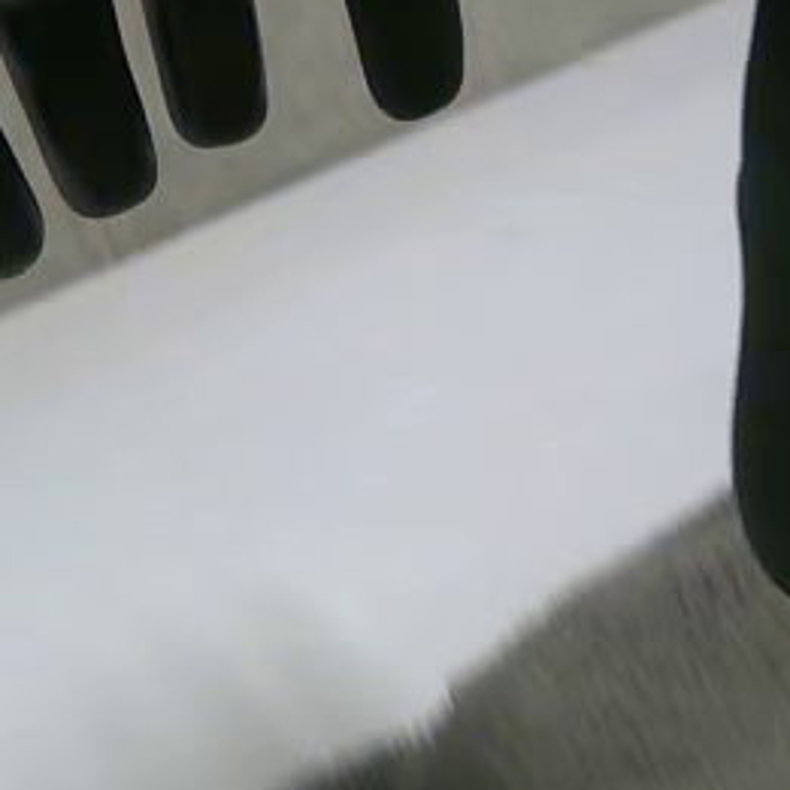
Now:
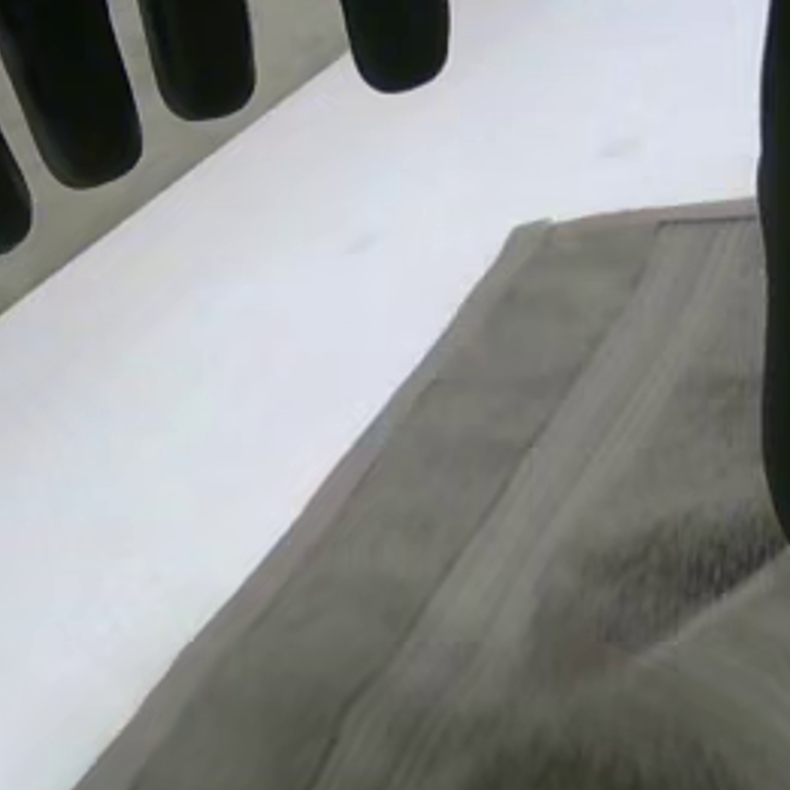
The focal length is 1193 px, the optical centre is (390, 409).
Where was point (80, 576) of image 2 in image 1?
[190, 458]
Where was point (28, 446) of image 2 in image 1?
[171, 348]
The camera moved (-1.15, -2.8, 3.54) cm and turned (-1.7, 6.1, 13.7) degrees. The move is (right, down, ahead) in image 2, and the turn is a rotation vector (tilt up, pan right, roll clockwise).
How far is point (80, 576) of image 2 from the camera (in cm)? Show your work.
In image 1: (190, 458)
Lens distortion: small
With the camera's turn undone = (190, 458) rotated by (1.7, -6.1, -13.7) degrees = (72, 486)
Shift in y = 486 − 576 = -90 px
Pixels from centre = 486 − 409 = 77 px
Depth = (focal length × move down − pixels from centre × move ahead) ÷ shift = (1193 × (-2.8) − 77 × 3.54) ÷ (-90) = (-3340.4 − 272.58) ÷ (-90) = -3612.98 ÷ (-90) = 40.1 cm
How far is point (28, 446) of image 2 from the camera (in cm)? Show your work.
In image 1: (171, 348)
Lens distortion: small
With the camera's turn undone = (171, 348) rotated by (1.7, -6.1, -13.7) degrees = (25, 381)
Shift in y = 381 − 446 = -65 px
Pixels from centre = 381 − 409 = -28 px
Depth = (focal length × move down − pixels from centre × move ahead) ÷ shift = (1193 × (-2.8) − (-28) × 3.54) ÷ (-65) = (-3340.4 − (-99.12)) ÷ (-65) = -3241.28 ÷ (-65) = 49.9 cm
